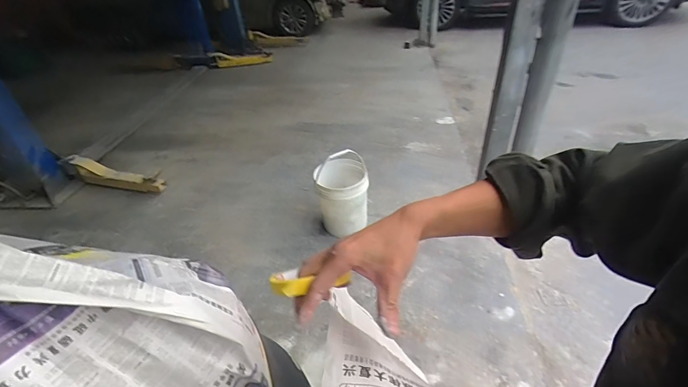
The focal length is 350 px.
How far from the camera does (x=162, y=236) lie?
6.596 ft

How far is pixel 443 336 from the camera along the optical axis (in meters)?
1.494

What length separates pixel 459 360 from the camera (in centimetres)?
141.0

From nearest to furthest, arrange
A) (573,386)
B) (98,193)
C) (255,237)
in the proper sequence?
1. (573,386)
2. (255,237)
3. (98,193)

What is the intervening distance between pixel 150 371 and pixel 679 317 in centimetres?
58.5

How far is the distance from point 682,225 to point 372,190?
6.445ft

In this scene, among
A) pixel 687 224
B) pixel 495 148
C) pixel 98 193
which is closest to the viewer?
pixel 687 224

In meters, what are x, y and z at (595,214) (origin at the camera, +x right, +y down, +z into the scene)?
(0.232, 0.020, 0.319)

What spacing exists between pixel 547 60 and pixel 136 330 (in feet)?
5.682

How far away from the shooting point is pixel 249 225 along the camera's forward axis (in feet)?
7.041

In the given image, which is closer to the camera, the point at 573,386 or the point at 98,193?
the point at 573,386

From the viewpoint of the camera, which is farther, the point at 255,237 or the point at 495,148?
the point at 255,237

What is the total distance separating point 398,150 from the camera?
2.510 m

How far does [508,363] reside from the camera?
1391mm

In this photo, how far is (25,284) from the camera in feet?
1.356

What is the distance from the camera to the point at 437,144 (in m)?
2.679

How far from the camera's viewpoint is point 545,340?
1.452m

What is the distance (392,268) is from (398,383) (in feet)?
0.339

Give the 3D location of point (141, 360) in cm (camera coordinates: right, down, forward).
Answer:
(-28.5, 23.3, 48.5)

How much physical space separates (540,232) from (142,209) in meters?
2.507

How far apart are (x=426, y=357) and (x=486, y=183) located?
49.19 inches

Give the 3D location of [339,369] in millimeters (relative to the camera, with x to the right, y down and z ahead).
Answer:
(-4, 162, 317)

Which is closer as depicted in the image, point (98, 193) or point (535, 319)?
point (535, 319)
